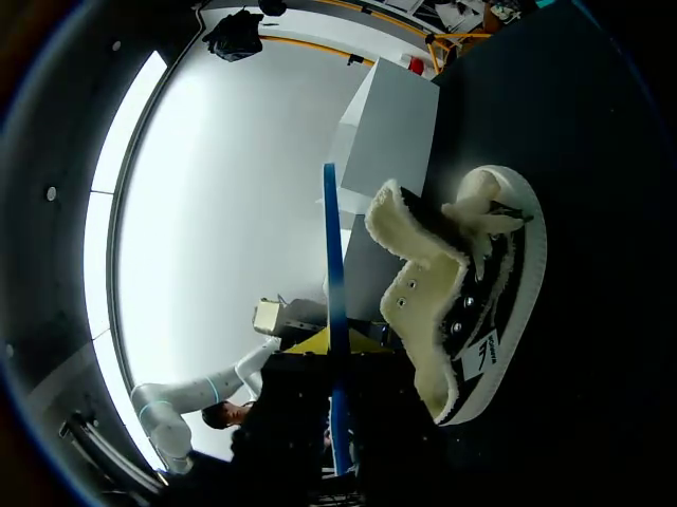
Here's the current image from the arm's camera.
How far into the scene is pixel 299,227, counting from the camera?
Pixel 299,227 sits about 151 centimeters away.
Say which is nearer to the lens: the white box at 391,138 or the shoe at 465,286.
Should be the shoe.
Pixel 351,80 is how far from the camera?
The depth is 145 centimeters.
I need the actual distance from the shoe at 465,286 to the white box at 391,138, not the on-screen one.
Best guess: 30 centimeters.
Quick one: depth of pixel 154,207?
Estimated at 123 centimeters.
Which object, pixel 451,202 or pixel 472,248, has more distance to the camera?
Pixel 451,202 is deeper.
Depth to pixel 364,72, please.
Estimated at 145 centimeters.
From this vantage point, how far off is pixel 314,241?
155 centimeters or so.
